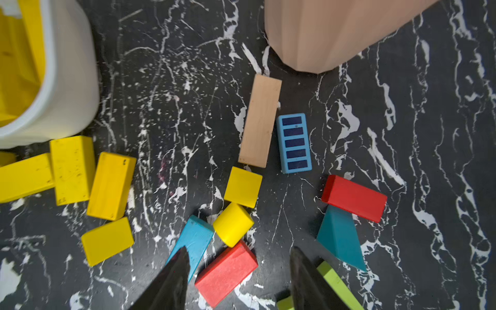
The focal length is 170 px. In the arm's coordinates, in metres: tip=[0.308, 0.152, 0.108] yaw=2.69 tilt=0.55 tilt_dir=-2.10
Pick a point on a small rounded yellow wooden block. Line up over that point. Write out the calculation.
Small rounded yellow wooden block: at (233, 223)
Spot straight below the gripper: (238, 221)
Gap right in the image: about -0.005 m
Gap up in the image: about -0.001 m
Image right, in the arm's axes = (cos(yaw), sin(yaw)) = (cos(2.69), sin(2.69)) = (-0.900, 0.436)
Image up, in the arm's axes = (-sin(yaw), cos(yaw)) = (-0.436, -0.900)
Move = gap right * image right + gap up * image up = -0.005 * (-0.900, 0.436) + (-0.001) * (-0.436, -0.900) = (0.005, -0.001) m
Goal = tip + move = (0.308, 0.152) + (0.005, -0.001) = (0.313, 0.151) m
Distance to move = sqrt(0.005^2 + (-0.001)^2) = 0.005 m
Lined up to begin with (within 0.02 m)? 0.005 < 0.02, so yes
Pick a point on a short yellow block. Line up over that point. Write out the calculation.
Short yellow block: at (116, 166)
Spot straight below the gripper: (238, 221)
Gap right in the image: about -0.122 m
Gap up in the image: about 0.048 m
Image right, in the arm's axes = (cos(yaw), sin(yaw)) = (cos(2.69), sin(2.69)) = (-0.900, 0.436)
Image up, in the arm's axes = (-sin(yaw), cos(yaw)) = (-0.436, -0.900)
Move = gap right * image right + gap up * image up = -0.122 * (-0.900, 0.436) + 0.048 * (-0.436, -0.900) = (0.089, -0.096) m
Goal = tip + move = (0.308, 0.152) + (0.089, -0.096) = (0.397, 0.056) m
Distance to move = sqrt(0.089^2 + (-0.096)^2) = 0.131 m
Lined up to begin with (within 0.02 m)? 0.131 >= 0.02, so no
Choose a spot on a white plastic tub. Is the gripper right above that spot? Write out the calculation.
White plastic tub: at (62, 109)
Spot straight below the gripper: (238, 221)
Gap right in the image: about -0.144 m
Gap up in the image: about 0.089 m
Image right, in the arm's axes = (cos(yaw), sin(yaw)) = (cos(2.69), sin(2.69)) = (-0.900, 0.436)
Image up, in the arm's axes = (-sin(yaw), cos(yaw)) = (-0.436, -0.900)
Move = gap right * image right + gap up * image up = -0.144 * (-0.900, 0.436) + 0.089 * (-0.436, -0.900) = (0.091, -0.143) m
Goal = tip + move = (0.308, 0.152) + (0.091, -0.143) = (0.399, 0.009) m
Distance to move = sqrt(0.091^2 + (-0.143)^2) = 0.169 m
Lined up (within 0.02 m)? 0.169 >= 0.02, so no
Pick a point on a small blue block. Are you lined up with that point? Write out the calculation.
Small blue block: at (338, 237)
Spot straight below the gripper: (238, 221)
Gap right in the image: about 0.099 m
Gap up in the image: about -0.016 m
Image right, in the arm's axes = (cos(yaw), sin(yaw)) = (cos(2.69), sin(2.69)) = (-0.900, 0.436)
Image up, in the arm's axes = (-sin(yaw), cos(yaw)) = (-0.436, -0.900)
Move = gap right * image right + gap up * image up = 0.099 * (-0.900, 0.436) + (-0.016) * (-0.436, -0.900) = (-0.082, 0.058) m
Goal = tip + move = (0.308, 0.152) + (-0.082, 0.058) = (0.226, 0.210) m
Distance to move = sqrt((-0.082)^2 + 0.058^2) = 0.100 m
Lined up (within 0.02 m)? 0.100 >= 0.02, so no
